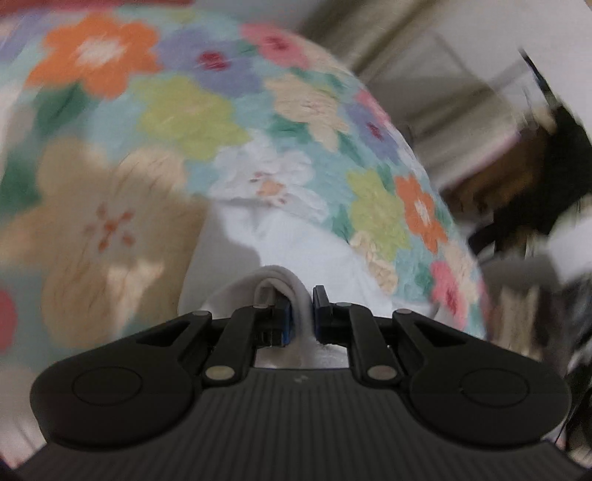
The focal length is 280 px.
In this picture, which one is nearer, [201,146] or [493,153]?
[201,146]

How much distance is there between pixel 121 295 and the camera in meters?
0.145

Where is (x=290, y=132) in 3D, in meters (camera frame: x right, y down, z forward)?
(-0.010, -0.128, 0.335)

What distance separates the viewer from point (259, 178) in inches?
10.47

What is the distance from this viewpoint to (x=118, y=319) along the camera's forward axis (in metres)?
0.137

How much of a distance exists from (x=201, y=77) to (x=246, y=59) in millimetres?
120

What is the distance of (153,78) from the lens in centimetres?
22.8

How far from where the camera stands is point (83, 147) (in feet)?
0.515

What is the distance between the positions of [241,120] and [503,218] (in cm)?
94.4

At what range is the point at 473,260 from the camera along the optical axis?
63.3cm

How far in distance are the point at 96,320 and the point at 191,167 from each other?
146mm

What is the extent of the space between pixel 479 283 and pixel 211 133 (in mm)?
693

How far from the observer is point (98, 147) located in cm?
16.6

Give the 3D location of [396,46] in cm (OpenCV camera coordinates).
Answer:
(39.2, -75.1, 87.0)

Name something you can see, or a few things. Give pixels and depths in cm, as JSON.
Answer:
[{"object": "flowered quilt", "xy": [178, 111], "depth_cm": 23.4}, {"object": "white garment", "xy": [296, 244], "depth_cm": 23.4}]

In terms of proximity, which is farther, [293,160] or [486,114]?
[486,114]

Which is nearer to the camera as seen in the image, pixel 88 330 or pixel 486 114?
pixel 88 330

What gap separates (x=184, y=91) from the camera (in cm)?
24.9
